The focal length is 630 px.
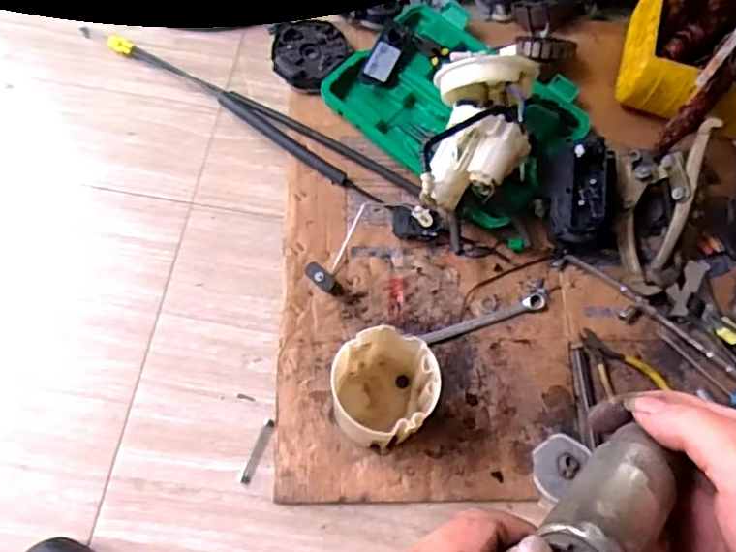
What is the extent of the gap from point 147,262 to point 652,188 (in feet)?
2.06

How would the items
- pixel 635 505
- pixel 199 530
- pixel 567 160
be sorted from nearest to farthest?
pixel 635 505
pixel 199 530
pixel 567 160

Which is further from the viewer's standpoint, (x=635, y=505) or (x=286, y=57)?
(x=286, y=57)

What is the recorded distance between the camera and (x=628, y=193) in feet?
2.46

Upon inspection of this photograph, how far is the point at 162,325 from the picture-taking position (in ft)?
2.39

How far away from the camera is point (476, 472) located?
660 mm

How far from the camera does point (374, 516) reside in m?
0.65

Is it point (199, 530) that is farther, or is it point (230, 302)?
point (230, 302)

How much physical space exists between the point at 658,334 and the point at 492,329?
19.2cm

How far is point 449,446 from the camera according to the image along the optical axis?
67.2cm

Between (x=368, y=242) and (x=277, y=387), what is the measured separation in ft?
0.66

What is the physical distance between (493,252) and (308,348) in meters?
0.25

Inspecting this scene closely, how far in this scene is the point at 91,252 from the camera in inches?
30.71

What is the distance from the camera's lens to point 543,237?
0.76m

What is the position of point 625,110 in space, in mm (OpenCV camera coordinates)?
(345, -221, 831)

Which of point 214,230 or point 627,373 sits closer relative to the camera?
point 627,373

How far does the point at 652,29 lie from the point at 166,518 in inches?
31.22

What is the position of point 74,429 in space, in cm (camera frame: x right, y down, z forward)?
(-31.7, 16.6, 68.3)

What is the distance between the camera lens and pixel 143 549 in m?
0.64

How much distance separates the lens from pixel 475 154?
2.255ft

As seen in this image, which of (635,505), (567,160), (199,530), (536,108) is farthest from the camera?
(536,108)

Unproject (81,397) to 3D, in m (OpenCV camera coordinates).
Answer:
(-0.314, 0.133, 0.695)

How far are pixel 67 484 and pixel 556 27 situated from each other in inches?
32.91
